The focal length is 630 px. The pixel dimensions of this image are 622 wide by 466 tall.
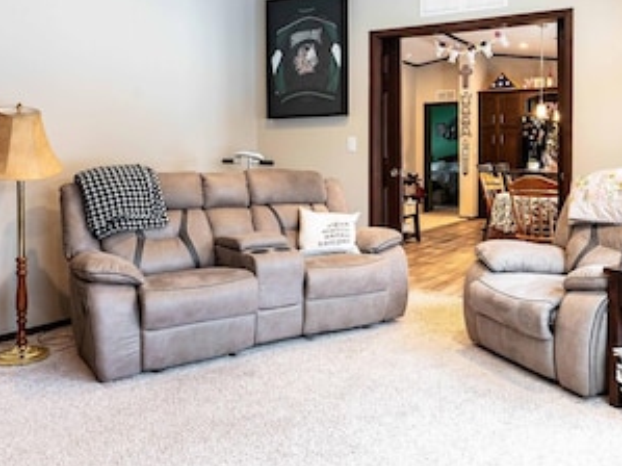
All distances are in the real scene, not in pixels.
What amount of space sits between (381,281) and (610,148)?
1.81 meters

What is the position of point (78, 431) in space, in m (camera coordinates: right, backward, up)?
(-0.89, -2.66, -0.76)

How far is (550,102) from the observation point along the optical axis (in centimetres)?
959

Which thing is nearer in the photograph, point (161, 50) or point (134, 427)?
point (134, 427)

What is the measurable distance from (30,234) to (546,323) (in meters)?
3.01

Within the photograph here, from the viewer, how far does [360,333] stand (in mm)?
3847

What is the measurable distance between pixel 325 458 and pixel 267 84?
373 centimetres

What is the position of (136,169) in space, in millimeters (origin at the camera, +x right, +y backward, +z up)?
(-1015, -3827, 392)

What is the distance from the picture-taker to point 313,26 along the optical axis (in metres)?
5.08

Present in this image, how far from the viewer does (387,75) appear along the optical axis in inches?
200

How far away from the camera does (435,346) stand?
140 inches

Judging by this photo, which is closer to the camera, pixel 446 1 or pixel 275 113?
pixel 446 1

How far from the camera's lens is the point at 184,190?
159 inches

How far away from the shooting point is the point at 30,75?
386 centimetres

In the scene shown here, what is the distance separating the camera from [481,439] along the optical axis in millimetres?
2402

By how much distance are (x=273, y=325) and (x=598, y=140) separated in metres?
2.48

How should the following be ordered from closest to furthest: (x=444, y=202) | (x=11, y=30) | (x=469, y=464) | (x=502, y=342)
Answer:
1. (x=469, y=464)
2. (x=502, y=342)
3. (x=11, y=30)
4. (x=444, y=202)

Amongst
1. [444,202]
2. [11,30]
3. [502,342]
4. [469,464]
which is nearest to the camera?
[469,464]

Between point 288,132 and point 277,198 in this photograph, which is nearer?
point 277,198

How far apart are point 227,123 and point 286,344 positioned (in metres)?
2.24

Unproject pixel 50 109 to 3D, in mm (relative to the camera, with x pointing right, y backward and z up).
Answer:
(-1579, -3997, 779)

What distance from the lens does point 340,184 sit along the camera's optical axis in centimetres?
484

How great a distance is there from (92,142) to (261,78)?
1716mm
